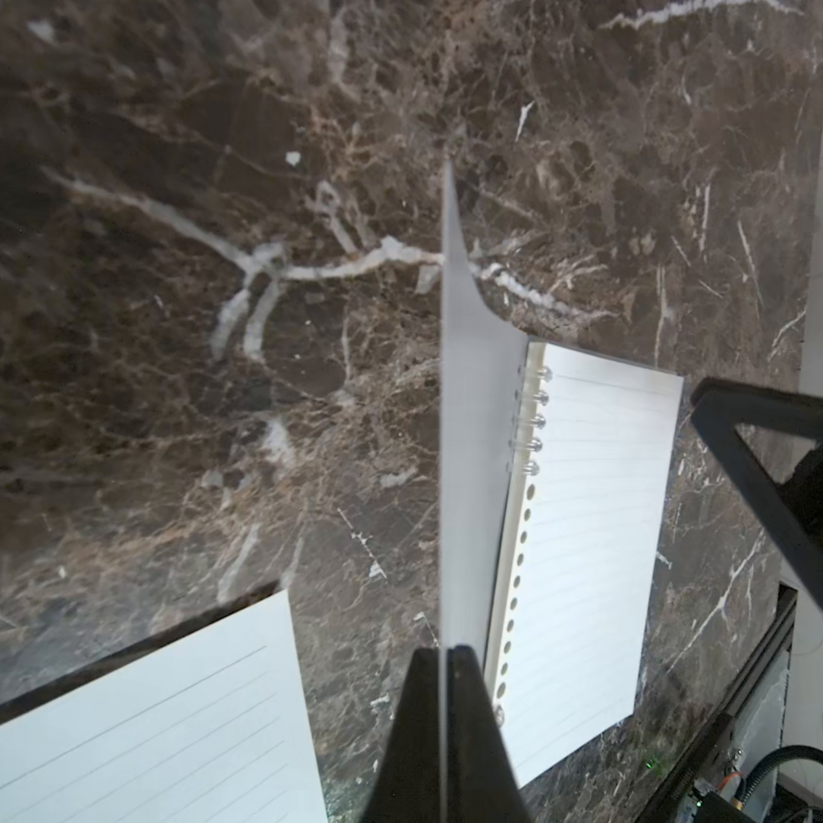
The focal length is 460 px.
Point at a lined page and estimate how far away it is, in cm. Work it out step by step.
Location: (578, 567)
Endpoints: (545, 769), (608, 360)
Size in the image = sqrt((608 - 545)**2 + (769 - 360)**2) = 414 px
Actual size ~ 20.9 cm
Depth = focal length * actual size / size in the image = 460 * 20.9 / 414 = 23.2 cm
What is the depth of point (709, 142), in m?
0.28
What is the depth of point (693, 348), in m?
0.31
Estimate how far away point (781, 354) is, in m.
0.42
